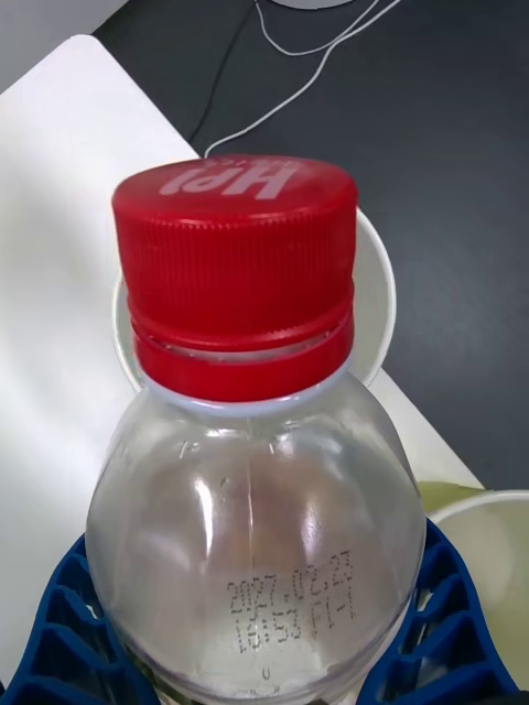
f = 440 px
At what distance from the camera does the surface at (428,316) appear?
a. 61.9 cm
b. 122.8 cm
b
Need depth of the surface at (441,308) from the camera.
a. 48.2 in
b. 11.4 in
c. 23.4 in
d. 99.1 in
a
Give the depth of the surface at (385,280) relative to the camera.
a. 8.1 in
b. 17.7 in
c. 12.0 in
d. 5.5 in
c
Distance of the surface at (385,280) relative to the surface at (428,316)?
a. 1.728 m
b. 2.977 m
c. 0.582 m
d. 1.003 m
d
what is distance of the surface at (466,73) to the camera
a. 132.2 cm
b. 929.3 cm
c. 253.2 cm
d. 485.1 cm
a
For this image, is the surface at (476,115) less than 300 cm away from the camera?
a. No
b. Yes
b
